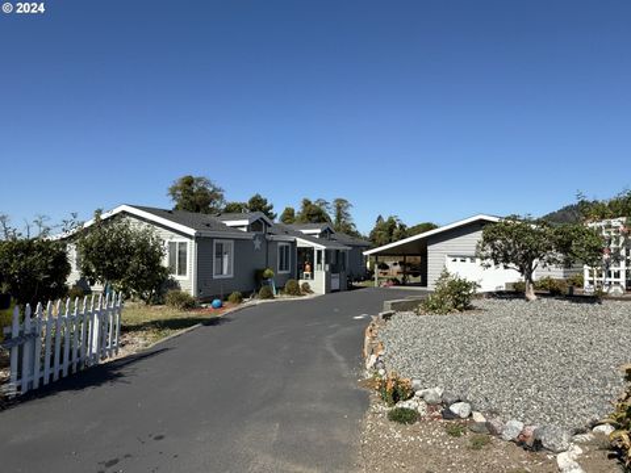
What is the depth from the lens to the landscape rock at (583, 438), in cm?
481.6
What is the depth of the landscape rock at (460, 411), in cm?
581.6
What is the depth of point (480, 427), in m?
5.381
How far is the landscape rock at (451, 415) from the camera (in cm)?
585.5
